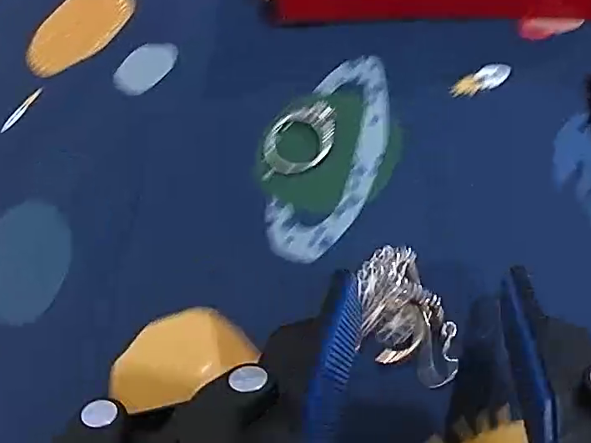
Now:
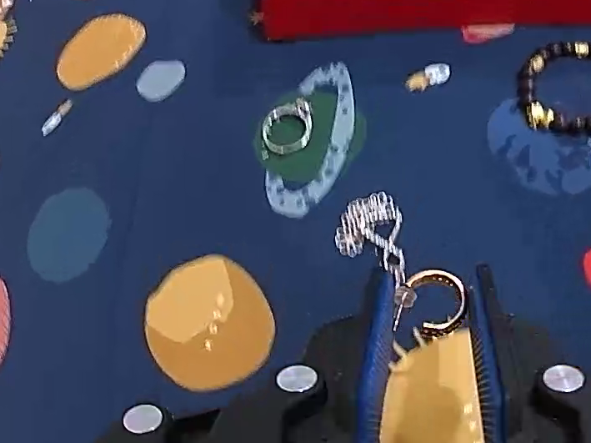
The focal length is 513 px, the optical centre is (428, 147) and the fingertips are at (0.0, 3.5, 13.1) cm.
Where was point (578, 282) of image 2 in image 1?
out of view
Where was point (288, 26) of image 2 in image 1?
[306, 5]
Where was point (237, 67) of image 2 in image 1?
[240, 55]
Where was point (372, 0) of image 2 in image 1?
out of view
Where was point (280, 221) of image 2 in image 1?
[284, 267]
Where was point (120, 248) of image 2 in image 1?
[86, 286]
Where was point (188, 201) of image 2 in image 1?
[170, 231]
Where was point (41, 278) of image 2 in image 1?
out of view
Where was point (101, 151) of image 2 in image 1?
[70, 155]
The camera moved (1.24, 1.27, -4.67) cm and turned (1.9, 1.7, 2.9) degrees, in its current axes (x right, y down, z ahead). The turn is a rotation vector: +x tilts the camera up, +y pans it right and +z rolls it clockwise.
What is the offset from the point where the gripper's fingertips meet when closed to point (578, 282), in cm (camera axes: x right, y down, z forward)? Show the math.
In image 1: out of view, so can't triangulate
Estimated depth ≈ 18.1 cm
Right of the camera ≈ 5.6 cm
Down from the camera ≈ 5.0 cm
Offset = (right, down, depth) - fingertips = (5.6, 5.0, 18.1) - (0.0, 3.5, 13.1) = (5.6, 1.5, 5.0) cm
Between the fingers? no
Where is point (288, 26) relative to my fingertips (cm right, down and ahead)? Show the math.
In image 1: (306, 5)
Lens distortion: small
Corrected for the turn = (306, 5) rotated by (-1.9, -1.7, -2.9) degrees = (284, 29)
Parallax in x = 284 - 288 = -4 px, too small to triangulate
Estimated depth ≈ 22.7 cm
Right of the camera ≈ -6.5 cm
Down from the camera ≈ -5.6 cm
Offset = (right, down, depth) - fingertips = (-6.5, -5.6, 22.7) - (0.0, 3.5, 13.1) = (-6.5, -9.1, 9.6) cm
Between the fingers? no
